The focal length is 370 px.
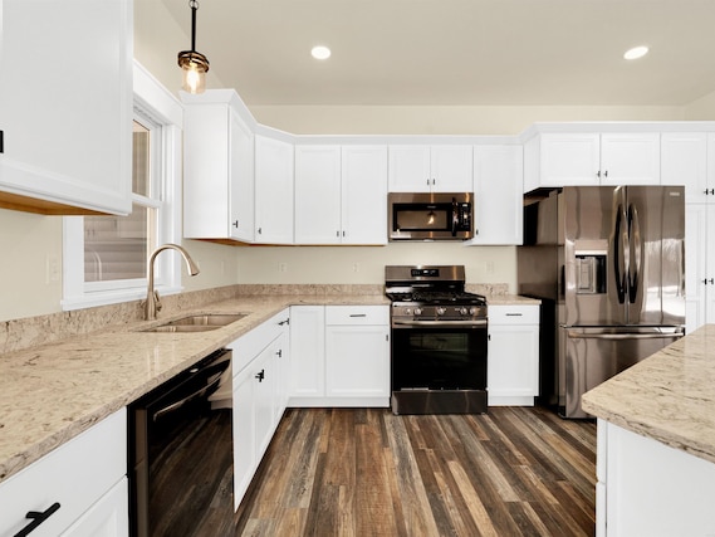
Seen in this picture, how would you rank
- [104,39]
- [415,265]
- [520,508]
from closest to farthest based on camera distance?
[104,39], [520,508], [415,265]

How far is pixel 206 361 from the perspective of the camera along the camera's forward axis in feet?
4.26

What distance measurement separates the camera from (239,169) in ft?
8.48

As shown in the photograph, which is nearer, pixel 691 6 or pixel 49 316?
pixel 49 316

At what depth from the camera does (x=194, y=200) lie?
2399 millimetres

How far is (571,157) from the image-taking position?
10.2 ft

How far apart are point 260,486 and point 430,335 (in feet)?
5.23

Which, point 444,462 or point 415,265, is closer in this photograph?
point 444,462

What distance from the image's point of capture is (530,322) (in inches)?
120

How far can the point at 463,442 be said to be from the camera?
2461 mm

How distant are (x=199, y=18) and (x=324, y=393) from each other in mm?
2778

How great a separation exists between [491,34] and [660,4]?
3.17ft

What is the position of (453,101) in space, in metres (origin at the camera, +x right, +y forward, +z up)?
(0.92, 3.54, 1.61)

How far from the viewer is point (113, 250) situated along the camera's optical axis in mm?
1945

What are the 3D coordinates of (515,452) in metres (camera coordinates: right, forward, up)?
(1.00, 2.33, -1.16)

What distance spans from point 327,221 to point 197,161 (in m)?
1.21

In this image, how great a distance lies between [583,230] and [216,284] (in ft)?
9.57

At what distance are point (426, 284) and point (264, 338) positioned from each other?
191cm

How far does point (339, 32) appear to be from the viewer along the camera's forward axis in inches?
97.3

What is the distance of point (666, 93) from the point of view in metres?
3.44

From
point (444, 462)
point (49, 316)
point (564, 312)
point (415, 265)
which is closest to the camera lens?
point (49, 316)

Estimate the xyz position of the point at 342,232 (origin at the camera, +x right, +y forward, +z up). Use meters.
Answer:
(-0.14, 3.29, 0.33)
